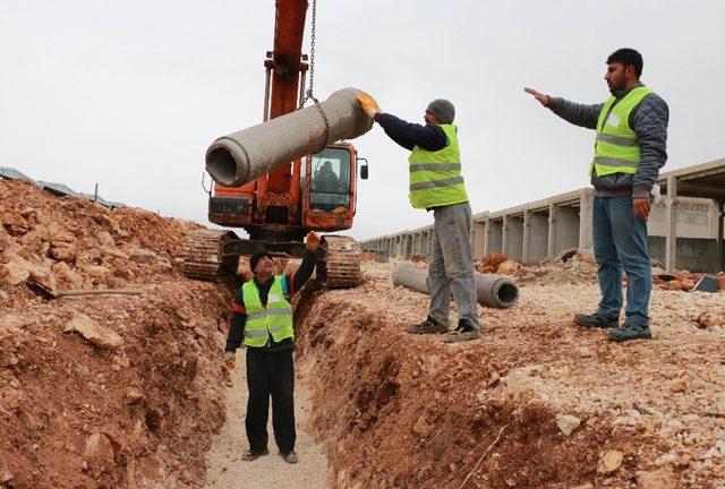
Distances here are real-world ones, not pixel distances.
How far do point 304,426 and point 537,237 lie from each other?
70.1ft

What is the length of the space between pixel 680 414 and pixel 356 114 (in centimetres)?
361

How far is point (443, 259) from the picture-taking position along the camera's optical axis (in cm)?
539

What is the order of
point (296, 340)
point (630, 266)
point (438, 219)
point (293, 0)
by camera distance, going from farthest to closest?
point (296, 340) → point (293, 0) → point (438, 219) → point (630, 266)

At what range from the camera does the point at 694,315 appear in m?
5.77

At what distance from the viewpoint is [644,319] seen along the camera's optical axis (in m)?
4.38

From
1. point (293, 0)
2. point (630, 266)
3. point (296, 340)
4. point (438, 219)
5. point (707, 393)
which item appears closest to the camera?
point (707, 393)

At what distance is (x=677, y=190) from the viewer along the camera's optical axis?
19.8 m

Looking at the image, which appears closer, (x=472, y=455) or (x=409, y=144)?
(x=472, y=455)

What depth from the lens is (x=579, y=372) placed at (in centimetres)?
361

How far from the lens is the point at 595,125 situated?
5051mm

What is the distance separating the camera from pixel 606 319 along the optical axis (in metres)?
5.00

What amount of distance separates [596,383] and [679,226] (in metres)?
24.7

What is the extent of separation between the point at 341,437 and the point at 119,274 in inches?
168

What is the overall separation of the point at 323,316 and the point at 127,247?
14.7 feet

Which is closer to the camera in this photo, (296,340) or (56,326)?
(56,326)

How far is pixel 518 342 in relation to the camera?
15.8 feet

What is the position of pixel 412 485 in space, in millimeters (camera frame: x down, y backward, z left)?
(1493, -3594, -313)

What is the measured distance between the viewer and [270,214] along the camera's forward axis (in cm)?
1105

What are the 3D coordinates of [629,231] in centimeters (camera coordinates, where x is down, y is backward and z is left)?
(-10, -432, -199)

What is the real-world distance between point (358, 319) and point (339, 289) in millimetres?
3267

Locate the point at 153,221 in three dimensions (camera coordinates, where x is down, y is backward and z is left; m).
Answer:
(-0.61, -15.23, 5.50)

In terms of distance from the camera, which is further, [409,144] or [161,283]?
[161,283]
